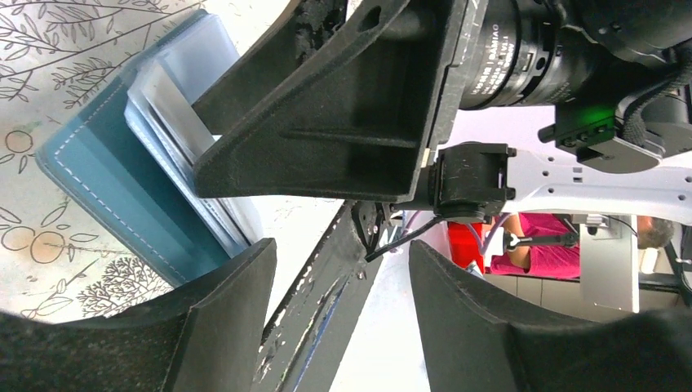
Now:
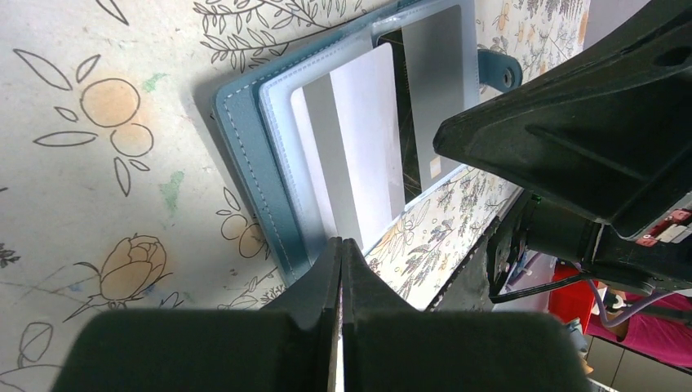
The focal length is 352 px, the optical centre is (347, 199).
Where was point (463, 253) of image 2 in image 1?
[325, 225]
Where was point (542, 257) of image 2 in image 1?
[422, 215]
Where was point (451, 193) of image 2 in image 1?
hidden
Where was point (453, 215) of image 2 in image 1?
hidden
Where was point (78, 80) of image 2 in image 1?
out of view
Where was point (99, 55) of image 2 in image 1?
out of view
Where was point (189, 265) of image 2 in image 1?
out of view
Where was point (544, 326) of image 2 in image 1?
on the gripper
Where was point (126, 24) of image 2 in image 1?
out of view
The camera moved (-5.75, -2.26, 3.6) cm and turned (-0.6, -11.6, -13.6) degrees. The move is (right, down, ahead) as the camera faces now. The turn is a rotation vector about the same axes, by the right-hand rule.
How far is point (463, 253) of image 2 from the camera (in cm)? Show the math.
In image 1: (325, 225)
Lens distortion: small
Without the rotation = (325, 225) rotated by (0.6, 11.6, 13.6) degrees = (391, 224)
Disparity in x = 391 − 463 = -72 px
Pixels from centre = 391 − 347 = 44 px
Depth = (focal length × move right − pixels from centre × move ahead) / disparity = (352 × (-5.75) − 44 × 3.6) / (-72) = (-2024 − 158.4) / (-72) = -2182.4 / (-72) = 30.3 cm
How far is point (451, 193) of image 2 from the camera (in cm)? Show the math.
In image 1: hidden, so can't triangulate
Estimated depth ≈ 24.9 cm
